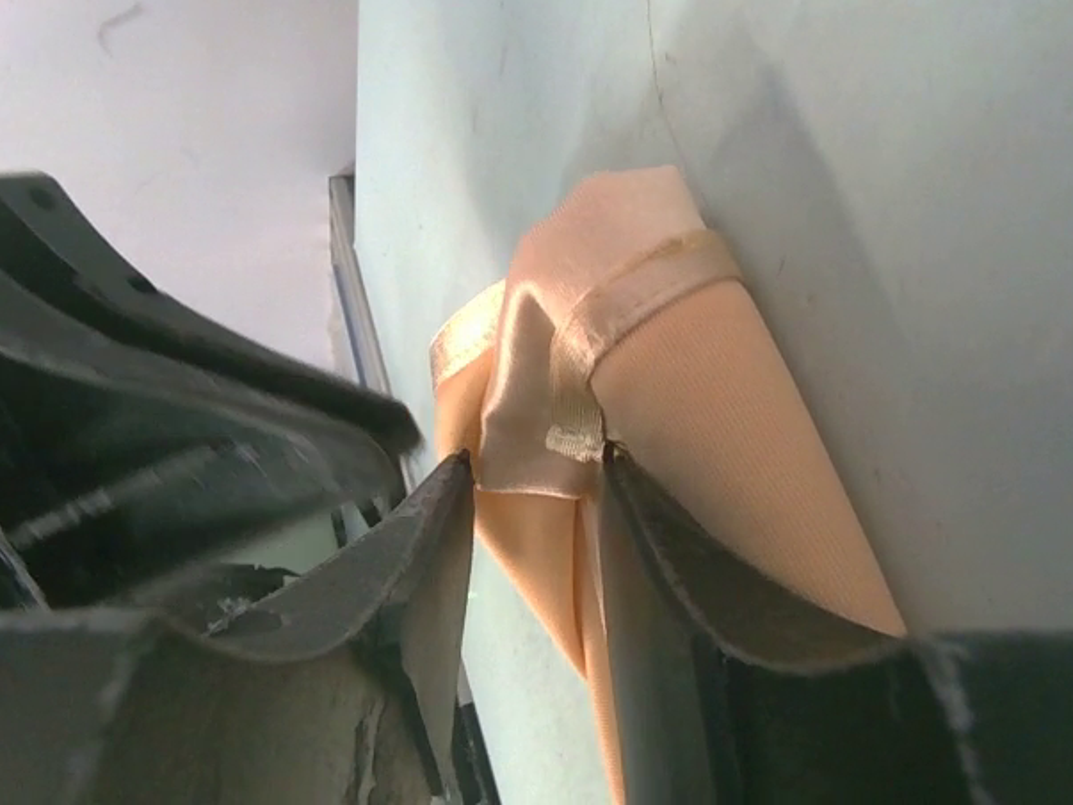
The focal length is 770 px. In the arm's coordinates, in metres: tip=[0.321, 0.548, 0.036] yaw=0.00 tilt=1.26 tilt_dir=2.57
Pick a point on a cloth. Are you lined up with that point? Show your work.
Cloth: pixel (602, 349)
Going straight down, the gripper lands at: (629, 448)
Error right in the image: about 0.032 m (as if seen from straight overhead; perspective puts the point's pixel left of the landing spot)
Error up in the image: about 0.033 m
Image right, in the arm's axes = (cos(yaw), sin(yaw)) = (cos(0.00), sin(0.00)) = (1.000, 0.000)
Image up, in the arm's axes = (-sin(yaw), cos(yaw)) = (0.000, 1.000)
Move = error right * image right + error up * image up = 0.032 * (1.000, 0.000) + 0.033 * (0.000, 1.000) = (0.032, 0.033) m
Target = tip + move = (0.321, 0.548) + (0.032, 0.033) = (0.353, 0.581) m
Distance to move = sqrt(0.032^2 + 0.033^2) = 0.046 m
Lined up (within 0.02 m)? 0.046 >= 0.02, so no
